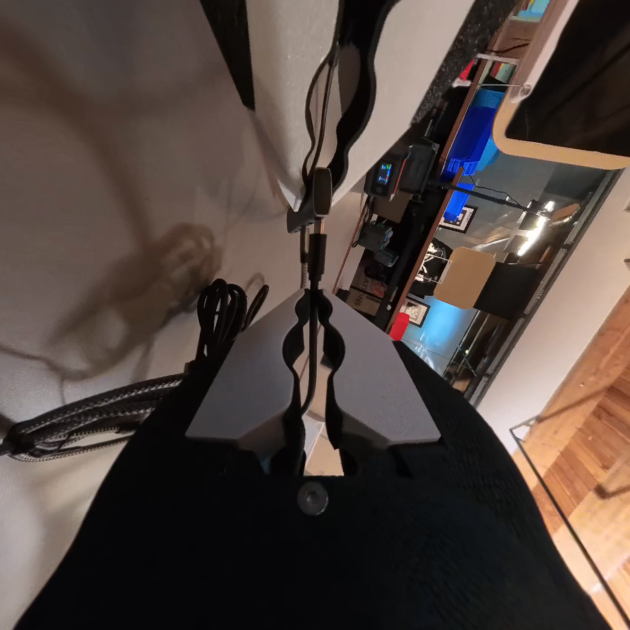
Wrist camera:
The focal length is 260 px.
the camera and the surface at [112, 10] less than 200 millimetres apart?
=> Yes.
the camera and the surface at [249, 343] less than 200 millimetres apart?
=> Yes.
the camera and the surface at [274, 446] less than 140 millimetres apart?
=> Yes.
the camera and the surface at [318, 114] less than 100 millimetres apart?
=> No.
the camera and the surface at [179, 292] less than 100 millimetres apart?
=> No.
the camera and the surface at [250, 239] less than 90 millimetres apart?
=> No.
